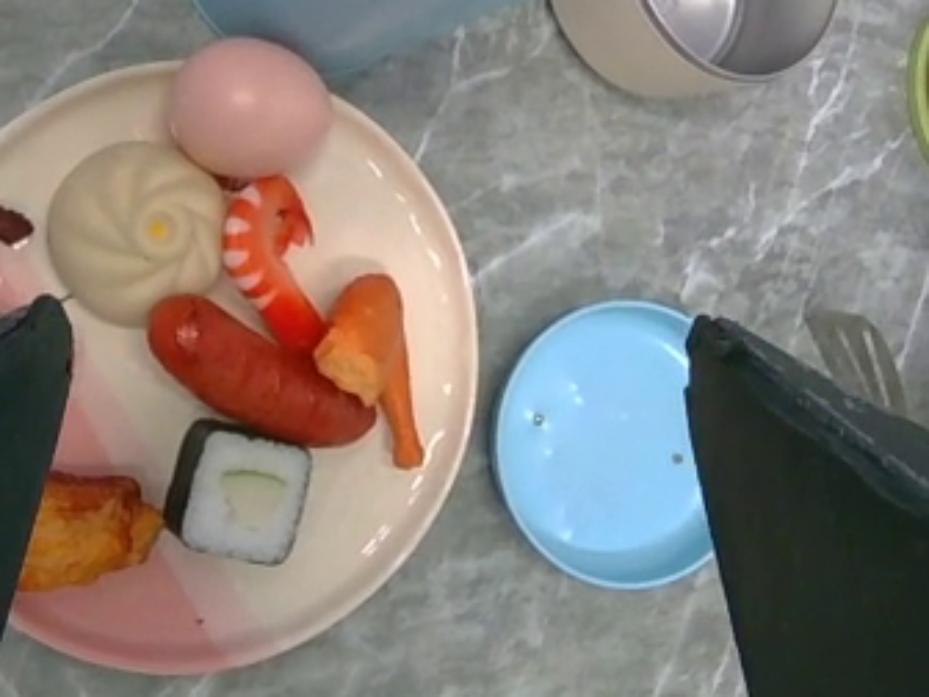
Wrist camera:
Operator: Judging by the image, how wide do you think the pale egg at pixel (247, 103) is? A rough figure will do.
Robot: I'd say 5 cm.
Operator: Between the pink-and-cream plate at pixel (438, 261) and the food at pixel (261, 372), what's closest to the camera?
Robot: The food is closer to the camera.
